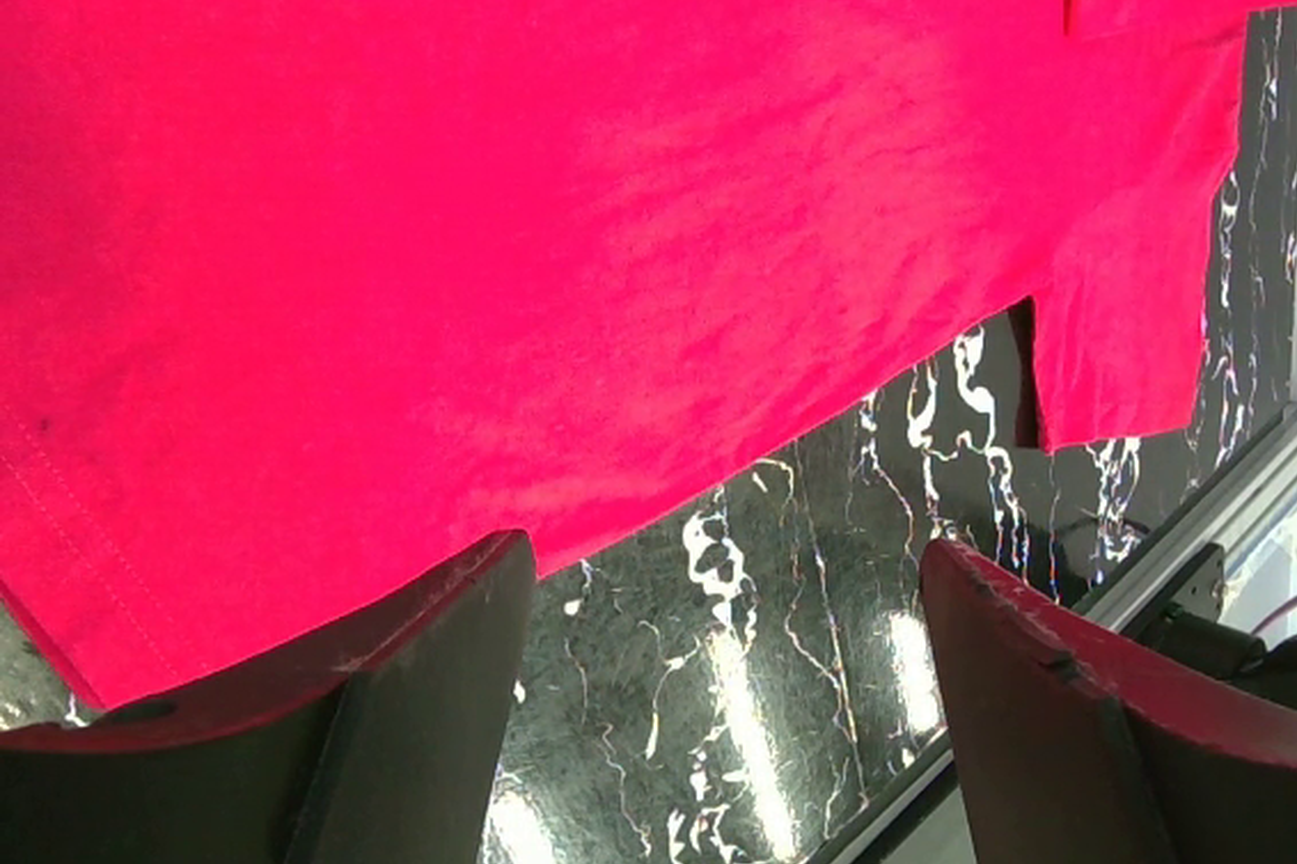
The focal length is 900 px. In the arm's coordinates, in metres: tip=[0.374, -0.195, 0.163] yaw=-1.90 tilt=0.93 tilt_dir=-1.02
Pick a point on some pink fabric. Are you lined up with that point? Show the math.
Pink fabric: pixel (450, 214)
Where the gripper would land, going straight down: (400, 426)
Error right in the picture: about 0.017 m
Error up in the picture: about 0.061 m
Picture right, in the arm's axes = (cos(yaw), sin(yaw)) = (cos(-1.90), sin(-1.90)) = (-0.323, -0.946)
Picture up, in the arm's axes = (-sin(yaw), cos(yaw)) = (0.946, -0.323)
Move = error right * picture right + error up * picture up = 0.017 * (-0.323, -0.946) + 0.061 * (0.946, -0.323) = (0.052, -0.036) m
Goal = tip + move = (0.374, -0.195) + (0.052, -0.036) = (0.426, -0.231) m
Distance to move = sqrt(0.052^2 + (-0.036)^2) = 0.063 m
Lined up (within 0.02 m)? 0.063 >= 0.02, so no
